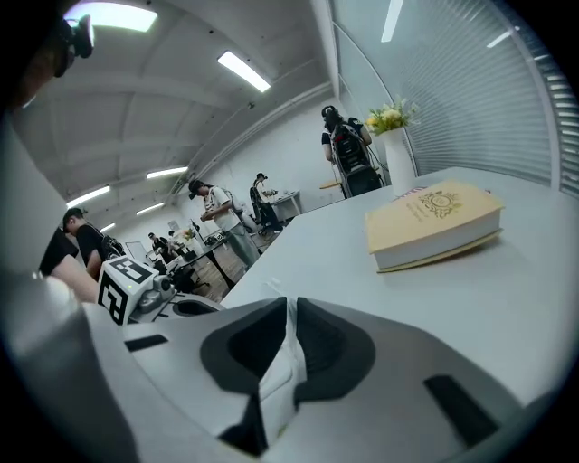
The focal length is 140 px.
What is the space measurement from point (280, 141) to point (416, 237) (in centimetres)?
415.0

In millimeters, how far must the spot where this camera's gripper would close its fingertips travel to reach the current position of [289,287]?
172

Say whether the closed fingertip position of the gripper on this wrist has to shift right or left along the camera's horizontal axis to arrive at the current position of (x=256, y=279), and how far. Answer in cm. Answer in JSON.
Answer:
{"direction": "left", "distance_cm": 8.8}

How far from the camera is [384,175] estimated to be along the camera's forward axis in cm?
201.2

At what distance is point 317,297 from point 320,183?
12.162 feet

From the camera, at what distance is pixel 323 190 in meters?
3.612

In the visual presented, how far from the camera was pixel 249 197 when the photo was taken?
4459 millimetres

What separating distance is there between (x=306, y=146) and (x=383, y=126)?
349.5 centimetres

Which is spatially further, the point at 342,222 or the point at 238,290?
the point at 342,222

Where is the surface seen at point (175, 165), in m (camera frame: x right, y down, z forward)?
(-4.091, -2.346, 3.660)

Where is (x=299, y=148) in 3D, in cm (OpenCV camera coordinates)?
(20.3, -222.6, 333.3)

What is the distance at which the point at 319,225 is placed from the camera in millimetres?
523

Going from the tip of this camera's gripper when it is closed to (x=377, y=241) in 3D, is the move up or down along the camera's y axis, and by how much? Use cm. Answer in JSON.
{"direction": "up", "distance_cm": 3.7}

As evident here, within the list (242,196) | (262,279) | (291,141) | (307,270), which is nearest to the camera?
(307,270)

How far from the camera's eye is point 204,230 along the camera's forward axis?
5.506m

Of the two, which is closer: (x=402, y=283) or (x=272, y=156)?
(x=402, y=283)

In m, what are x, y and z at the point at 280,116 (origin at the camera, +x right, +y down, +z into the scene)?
(-0.312, -3.160, 3.076)

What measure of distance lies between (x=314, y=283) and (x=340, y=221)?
0.957ft

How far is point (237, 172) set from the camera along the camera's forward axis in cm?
421.3

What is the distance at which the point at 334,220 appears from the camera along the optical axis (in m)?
0.507

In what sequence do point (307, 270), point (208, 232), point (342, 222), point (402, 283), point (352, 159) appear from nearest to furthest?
1. point (402, 283)
2. point (307, 270)
3. point (342, 222)
4. point (352, 159)
5. point (208, 232)

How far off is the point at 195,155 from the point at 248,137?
168.8 centimetres

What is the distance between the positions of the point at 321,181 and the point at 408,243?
3.696 meters

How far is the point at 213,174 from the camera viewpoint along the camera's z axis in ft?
14.868

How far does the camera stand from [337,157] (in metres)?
1.216

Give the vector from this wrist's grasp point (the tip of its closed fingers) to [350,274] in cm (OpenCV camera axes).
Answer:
(11.0, 2.3, 11.8)

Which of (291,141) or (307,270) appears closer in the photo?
(307,270)
